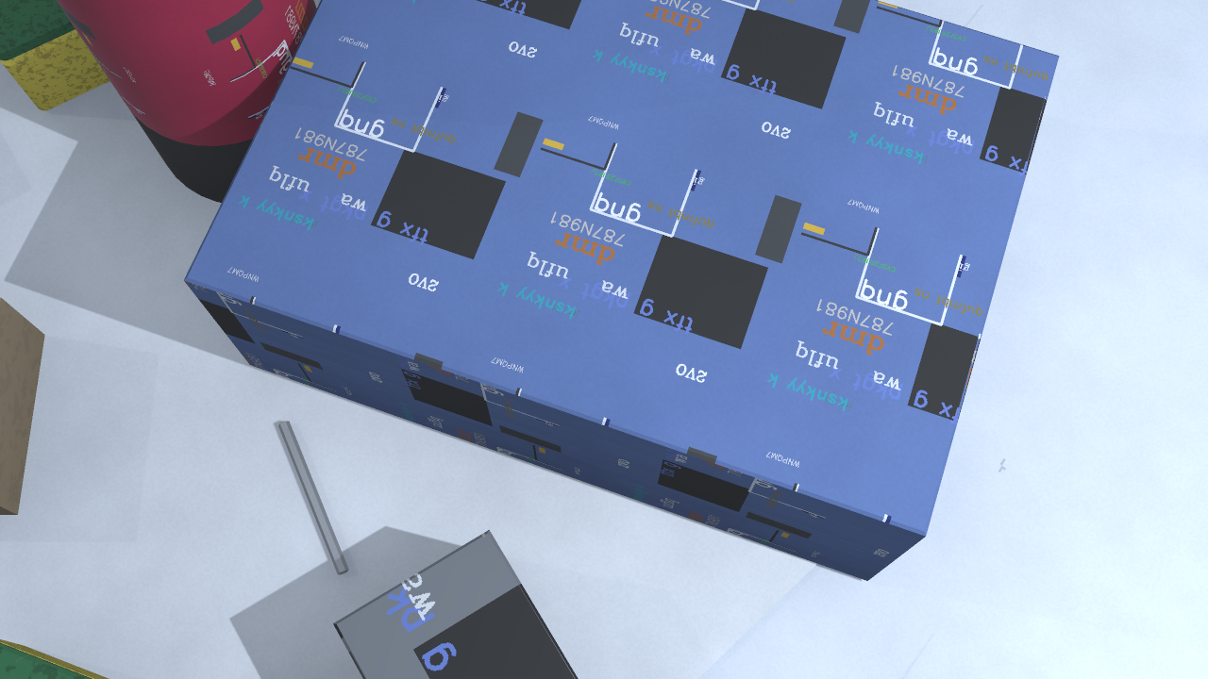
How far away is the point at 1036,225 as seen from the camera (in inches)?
16.32

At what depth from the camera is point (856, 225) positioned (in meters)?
0.336

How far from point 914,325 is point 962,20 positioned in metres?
0.155

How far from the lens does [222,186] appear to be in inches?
15.72

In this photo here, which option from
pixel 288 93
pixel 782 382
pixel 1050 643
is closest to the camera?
pixel 782 382

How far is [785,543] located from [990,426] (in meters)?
0.075

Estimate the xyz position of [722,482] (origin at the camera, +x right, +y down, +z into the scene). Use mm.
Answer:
(29, 35, 330)

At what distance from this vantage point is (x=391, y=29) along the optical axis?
0.352 metres

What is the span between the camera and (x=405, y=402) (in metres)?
0.369

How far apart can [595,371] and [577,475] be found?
66 millimetres

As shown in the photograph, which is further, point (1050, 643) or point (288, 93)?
point (1050, 643)

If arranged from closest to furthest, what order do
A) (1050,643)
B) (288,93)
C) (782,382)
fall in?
(782,382)
(288,93)
(1050,643)

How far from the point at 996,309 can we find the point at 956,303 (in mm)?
83

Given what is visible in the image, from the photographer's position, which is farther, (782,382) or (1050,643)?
(1050,643)

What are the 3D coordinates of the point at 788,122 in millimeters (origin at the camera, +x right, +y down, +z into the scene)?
(47, -56, 345)

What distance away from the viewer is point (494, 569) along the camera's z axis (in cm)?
33.7

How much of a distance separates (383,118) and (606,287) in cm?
7.3

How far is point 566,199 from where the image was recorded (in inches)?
13.27

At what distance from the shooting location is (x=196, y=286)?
331 mm

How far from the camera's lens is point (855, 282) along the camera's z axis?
0.331 m

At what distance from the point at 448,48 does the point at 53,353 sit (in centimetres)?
15.3

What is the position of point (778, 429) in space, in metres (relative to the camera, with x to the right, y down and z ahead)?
(0.041, 0.021, 0.318)

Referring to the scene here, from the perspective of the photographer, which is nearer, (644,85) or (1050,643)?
(644,85)
